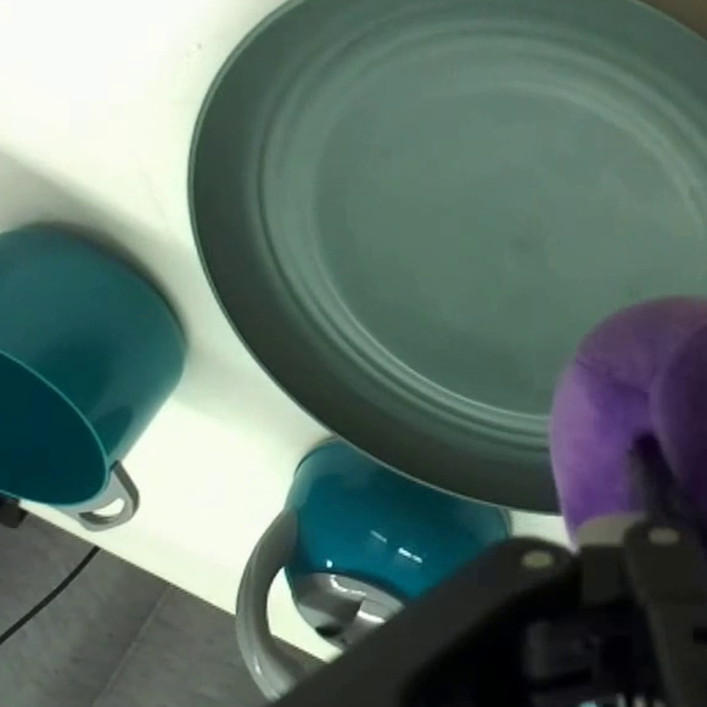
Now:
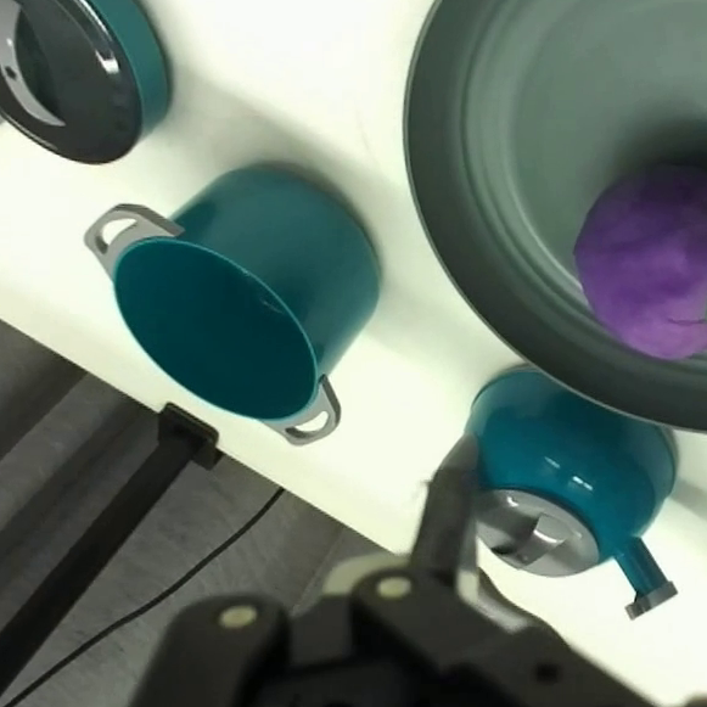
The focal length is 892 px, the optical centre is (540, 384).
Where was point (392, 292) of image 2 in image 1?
[201, 359]
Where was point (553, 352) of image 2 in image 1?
[373, 430]
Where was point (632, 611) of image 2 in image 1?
hidden
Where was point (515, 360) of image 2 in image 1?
[332, 435]
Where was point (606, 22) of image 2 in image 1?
[408, 105]
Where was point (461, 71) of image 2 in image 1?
[253, 148]
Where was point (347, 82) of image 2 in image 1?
[131, 145]
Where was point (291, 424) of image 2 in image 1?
[84, 509]
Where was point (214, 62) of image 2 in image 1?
out of view
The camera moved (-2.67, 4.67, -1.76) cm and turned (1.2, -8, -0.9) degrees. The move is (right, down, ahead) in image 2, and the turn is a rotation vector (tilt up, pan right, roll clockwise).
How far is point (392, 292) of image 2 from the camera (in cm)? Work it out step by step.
Same point in image 1: (201, 359)
Lens distortion: small
Corrected for the turn = (201, 359) rotated by (-1.2, 8, 0.9) degrees = (338, 374)
Shift in y = 374 - 292 = 82 px
Pixels from centre = 374 - 384 = -10 px
Depth = (focal length × move down - pixels from centre × move ahead) / shift = (892 × 4.67 - (-10) × (-1.76)) / 82 = (4165.64 - 17.6) / 82 = 4148.04 / 82 = 50.6 cm
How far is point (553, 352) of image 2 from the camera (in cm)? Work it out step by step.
Same point in image 1: (373, 430)
Lens distortion: small
Corrected for the turn = (373, 430) rotated by (-1.2, 8, 0.9) degrees = (498, 446)
Shift in y = 446 - 352 = 94 px
Pixels from centre = 446 - 384 = 62 px
Depth = (focal length × move down - pixels from centre × move ahead) / shift = (892 × 4.67 - 62 × (-1.76)) / 94 = (4165.64 - (-109.12)) / 94 = 4274.76 / 94 = 45.5 cm
